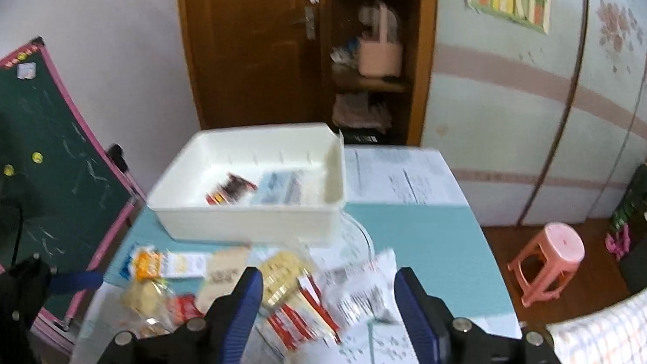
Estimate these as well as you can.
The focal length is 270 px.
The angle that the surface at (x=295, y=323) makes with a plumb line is 72 deg.
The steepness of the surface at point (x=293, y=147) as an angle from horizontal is 87 deg.
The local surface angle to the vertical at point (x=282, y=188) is 75 deg.
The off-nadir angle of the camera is 54 deg.
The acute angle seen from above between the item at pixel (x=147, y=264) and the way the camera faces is 79 deg.
